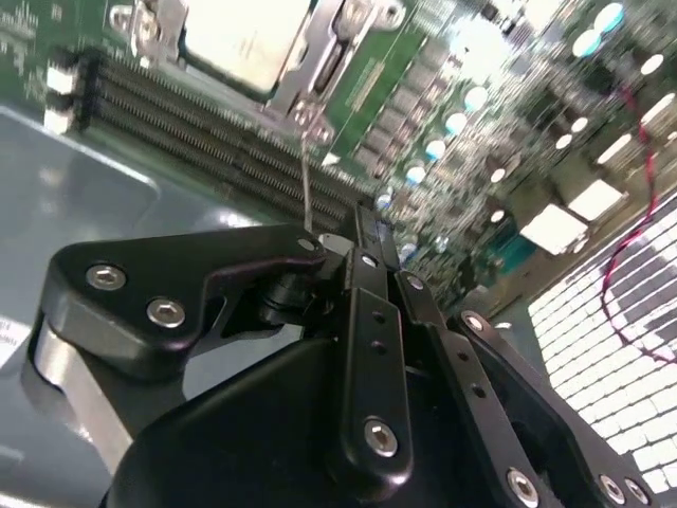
pixel (560, 94) depth value: 7 inches
pixel (654, 452) depth value: 5 inches
pixel (295, 119) depth value: 7 inches
pixel (89, 145) depth value: 8 inches
